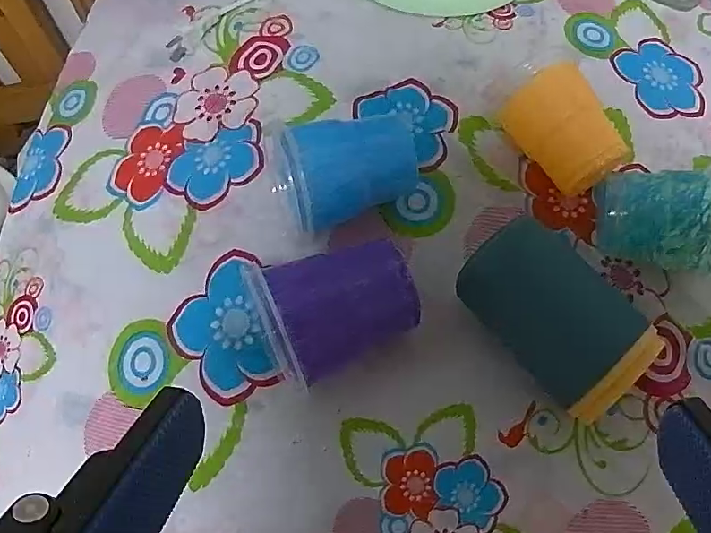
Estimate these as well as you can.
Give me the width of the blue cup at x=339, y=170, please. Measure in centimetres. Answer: It's about 5.8cm across.
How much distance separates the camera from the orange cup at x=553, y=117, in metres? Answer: About 0.334m from the camera.
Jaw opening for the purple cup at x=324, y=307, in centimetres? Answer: Around 5.7cm across.
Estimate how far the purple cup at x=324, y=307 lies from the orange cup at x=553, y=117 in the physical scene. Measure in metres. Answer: The distance is about 0.184m.
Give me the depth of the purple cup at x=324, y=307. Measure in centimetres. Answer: Maybe 26.3cm.
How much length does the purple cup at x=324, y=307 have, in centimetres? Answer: Probably 8.0cm.
